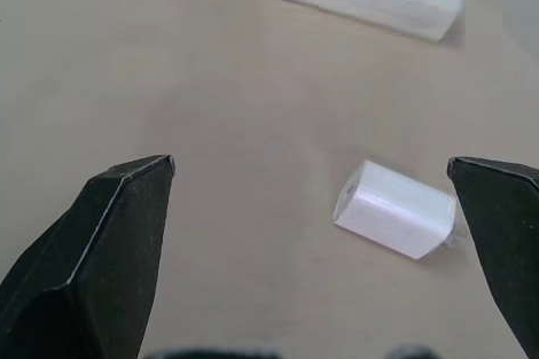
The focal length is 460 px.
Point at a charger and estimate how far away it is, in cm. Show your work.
Location: (397, 208)
Endpoints: (382, 244), (410, 178)
Apparent size = √((410 - 382)² + (244 - 178)²) = 72 px
Physical size ≈ 3.5 cm
Depth = focal length · physical size / apparent size = 460 · 3.5 / 72 = 22.4 cm
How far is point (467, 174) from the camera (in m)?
0.095
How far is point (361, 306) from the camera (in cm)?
20.9
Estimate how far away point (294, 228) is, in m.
0.224
